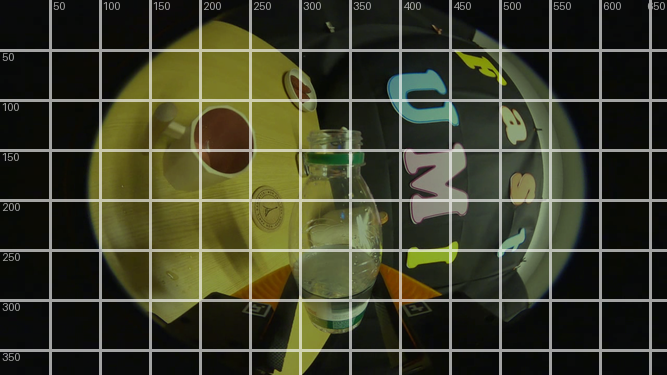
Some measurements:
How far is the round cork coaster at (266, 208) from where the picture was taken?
About 30.0 cm from the camera.
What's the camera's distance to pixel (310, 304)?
About 10.1 cm.
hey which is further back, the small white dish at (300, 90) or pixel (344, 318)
The small white dish at (300, 90), I'd say.
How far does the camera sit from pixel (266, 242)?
Depth: 27.7 cm.
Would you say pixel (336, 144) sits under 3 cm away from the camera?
no
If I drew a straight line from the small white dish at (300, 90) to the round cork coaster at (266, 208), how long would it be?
Straight line: 55.4 cm.
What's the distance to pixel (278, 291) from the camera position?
About 8.9 cm.
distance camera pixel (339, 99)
The depth is 64.7 cm.
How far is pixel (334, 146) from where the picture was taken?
The camera is 8.2 cm from pixel (334, 146).
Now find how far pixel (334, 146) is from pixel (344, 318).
That's roughly 14.0 cm.
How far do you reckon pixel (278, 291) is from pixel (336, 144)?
Just about 10.9 cm.
